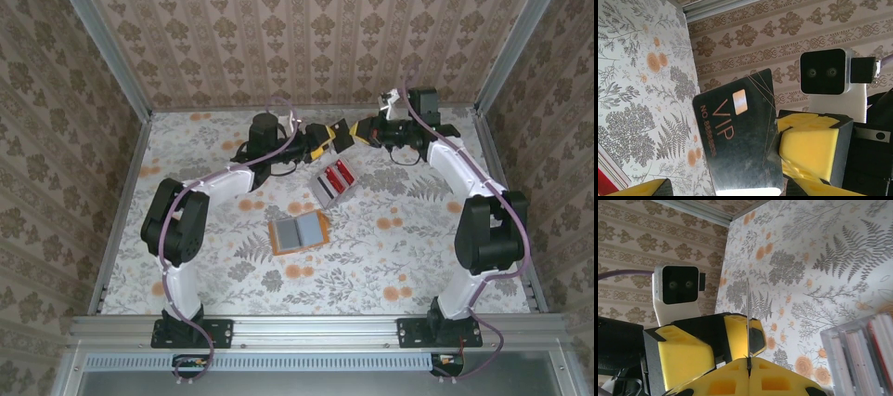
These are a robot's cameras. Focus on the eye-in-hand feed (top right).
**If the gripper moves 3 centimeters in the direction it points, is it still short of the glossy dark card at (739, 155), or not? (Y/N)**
N

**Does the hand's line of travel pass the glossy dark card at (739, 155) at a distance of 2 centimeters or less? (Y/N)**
Y

